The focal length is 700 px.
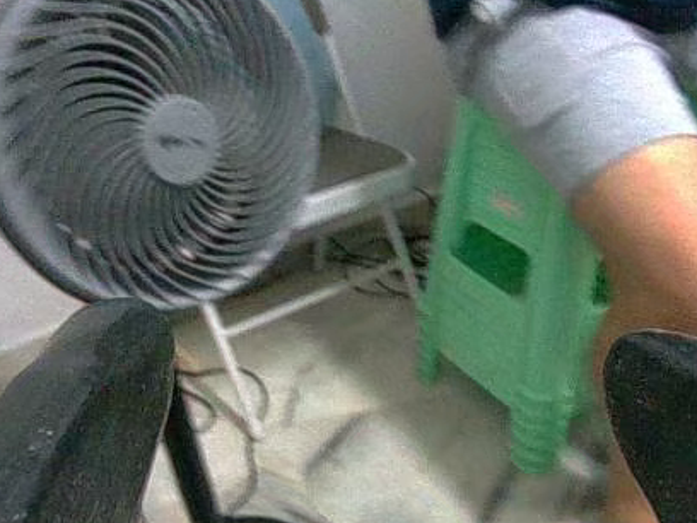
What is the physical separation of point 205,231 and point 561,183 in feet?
1.353

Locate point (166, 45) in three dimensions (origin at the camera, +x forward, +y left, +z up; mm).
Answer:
(510, 131, 154)

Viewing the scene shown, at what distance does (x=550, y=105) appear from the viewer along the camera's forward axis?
0.763 meters

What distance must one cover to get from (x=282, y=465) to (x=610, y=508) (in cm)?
49.7

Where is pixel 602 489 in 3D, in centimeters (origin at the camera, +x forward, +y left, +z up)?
(102.2, -37.9, -34.2)

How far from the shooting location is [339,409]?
47.70 inches

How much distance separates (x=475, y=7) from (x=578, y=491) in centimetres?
70.3

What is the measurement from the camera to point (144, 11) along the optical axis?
0.497 m

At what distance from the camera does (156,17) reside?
503mm

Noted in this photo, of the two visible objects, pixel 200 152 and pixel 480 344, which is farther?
pixel 480 344

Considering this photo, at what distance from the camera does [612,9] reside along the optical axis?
769 millimetres

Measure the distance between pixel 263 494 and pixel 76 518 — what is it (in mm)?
1050

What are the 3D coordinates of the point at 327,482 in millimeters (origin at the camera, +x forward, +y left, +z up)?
(1071, 35, -346)

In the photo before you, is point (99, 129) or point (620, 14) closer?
point (99, 129)

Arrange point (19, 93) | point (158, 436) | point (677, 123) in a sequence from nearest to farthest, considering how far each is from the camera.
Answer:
1. point (158, 436)
2. point (19, 93)
3. point (677, 123)

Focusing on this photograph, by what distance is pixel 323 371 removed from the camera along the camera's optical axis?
130.0 cm

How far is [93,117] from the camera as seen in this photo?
48.6cm

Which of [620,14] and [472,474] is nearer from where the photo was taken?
[620,14]

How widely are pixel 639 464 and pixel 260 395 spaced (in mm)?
1194

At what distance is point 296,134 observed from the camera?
1.921ft

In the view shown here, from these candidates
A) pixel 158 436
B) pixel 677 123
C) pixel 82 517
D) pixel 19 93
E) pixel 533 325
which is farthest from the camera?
pixel 533 325

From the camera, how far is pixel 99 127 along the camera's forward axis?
0.490 m

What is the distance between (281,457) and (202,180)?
2.276ft
